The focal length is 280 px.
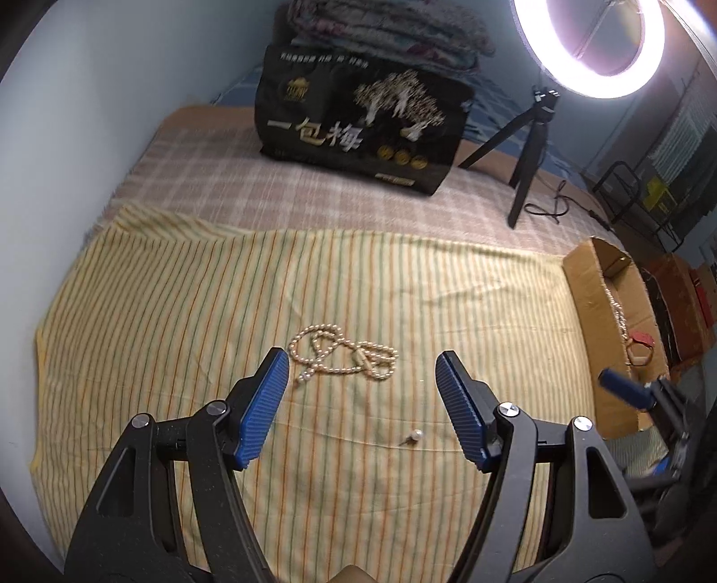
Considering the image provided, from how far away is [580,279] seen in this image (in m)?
0.268

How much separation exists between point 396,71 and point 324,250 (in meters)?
0.201

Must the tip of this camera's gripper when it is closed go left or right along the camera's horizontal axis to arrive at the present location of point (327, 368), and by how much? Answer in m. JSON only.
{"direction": "left", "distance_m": 0.023}

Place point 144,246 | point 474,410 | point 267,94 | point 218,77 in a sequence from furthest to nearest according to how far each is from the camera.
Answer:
point 218,77 > point 267,94 > point 144,246 > point 474,410

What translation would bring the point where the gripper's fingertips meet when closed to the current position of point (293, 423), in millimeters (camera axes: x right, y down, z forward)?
(-45, 62, 38)

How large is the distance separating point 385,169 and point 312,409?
0.254m

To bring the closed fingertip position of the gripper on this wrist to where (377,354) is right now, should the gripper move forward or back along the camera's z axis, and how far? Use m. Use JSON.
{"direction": "forward", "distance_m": 0.078}

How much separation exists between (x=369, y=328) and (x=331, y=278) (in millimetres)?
54

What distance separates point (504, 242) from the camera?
0.309 meters

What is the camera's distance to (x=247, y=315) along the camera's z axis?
0.200 meters

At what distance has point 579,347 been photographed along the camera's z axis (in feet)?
0.809

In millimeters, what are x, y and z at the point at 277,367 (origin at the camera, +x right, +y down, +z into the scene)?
(-32, 33, 102)

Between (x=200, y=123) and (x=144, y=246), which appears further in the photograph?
(x=200, y=123)

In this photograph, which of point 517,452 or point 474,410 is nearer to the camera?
point 517,452

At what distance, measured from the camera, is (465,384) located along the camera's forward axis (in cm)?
8.7

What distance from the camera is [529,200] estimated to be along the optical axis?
0.384 m

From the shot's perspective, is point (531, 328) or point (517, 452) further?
point (531, 328)

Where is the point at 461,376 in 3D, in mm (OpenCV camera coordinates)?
(37, 34, 92)

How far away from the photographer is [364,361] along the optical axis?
19.9cm

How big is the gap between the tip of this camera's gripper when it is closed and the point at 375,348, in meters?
0.082

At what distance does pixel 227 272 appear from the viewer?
0.698 ft

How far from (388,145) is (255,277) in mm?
195

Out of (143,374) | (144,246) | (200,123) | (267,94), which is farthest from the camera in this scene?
(200,123)

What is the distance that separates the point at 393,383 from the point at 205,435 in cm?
15.9

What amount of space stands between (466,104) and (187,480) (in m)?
0.416

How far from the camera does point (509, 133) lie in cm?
29.8

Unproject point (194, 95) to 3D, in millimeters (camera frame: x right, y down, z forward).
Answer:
(-311, -352, 360)
